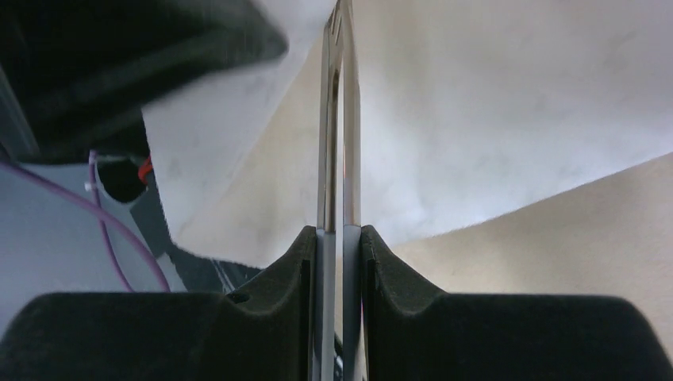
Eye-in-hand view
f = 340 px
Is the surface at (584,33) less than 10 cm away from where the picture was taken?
no
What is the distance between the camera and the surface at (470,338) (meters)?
0.032 m
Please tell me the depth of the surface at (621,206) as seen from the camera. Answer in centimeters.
21.5 cm
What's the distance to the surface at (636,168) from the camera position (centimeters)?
21.2 cm
